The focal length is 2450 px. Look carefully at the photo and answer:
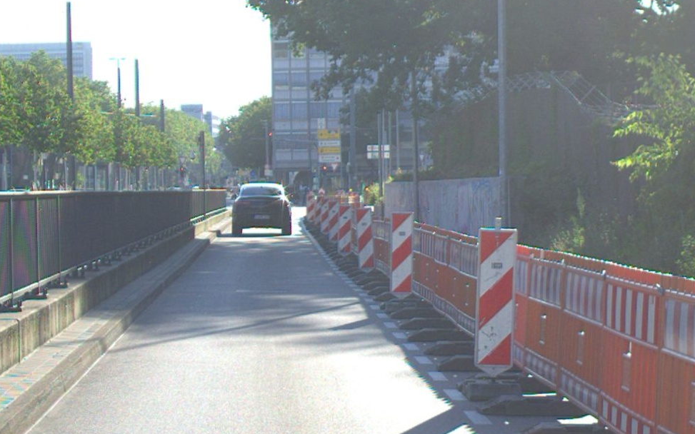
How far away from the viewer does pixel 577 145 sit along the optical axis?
5251 cm

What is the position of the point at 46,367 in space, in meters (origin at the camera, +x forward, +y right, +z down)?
(19.06, -2.35, 1.17)

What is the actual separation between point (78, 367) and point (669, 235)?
1579 centimetres

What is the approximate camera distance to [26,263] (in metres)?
20.4

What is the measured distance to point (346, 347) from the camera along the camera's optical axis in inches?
955

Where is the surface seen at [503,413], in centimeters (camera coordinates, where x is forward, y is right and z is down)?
(1715, 109, 137)

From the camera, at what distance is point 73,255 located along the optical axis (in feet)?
81.8

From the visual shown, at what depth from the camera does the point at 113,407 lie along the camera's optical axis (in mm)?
17211

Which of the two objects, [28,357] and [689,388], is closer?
[689,388]

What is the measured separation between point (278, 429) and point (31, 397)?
1.69m

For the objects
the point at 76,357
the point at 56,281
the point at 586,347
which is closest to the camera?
the point at 586,347

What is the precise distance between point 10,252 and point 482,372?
448 centimetres

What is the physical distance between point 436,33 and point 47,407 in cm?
5555

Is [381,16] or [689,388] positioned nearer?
[689,388]

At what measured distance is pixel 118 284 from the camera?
29.0 meters

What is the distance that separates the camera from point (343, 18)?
227ft

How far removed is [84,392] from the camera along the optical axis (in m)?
18.3

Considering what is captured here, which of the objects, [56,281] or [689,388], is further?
[56,281]

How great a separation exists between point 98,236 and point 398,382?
363 inches

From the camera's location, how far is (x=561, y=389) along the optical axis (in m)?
19.2

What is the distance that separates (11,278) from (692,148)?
1709 centimetres

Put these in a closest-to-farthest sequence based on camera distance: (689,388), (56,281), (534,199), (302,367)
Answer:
(689,388)
(302,367)
(56,281)
(534,199)

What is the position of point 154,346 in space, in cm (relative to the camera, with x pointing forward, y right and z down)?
(2411, -190, 127)
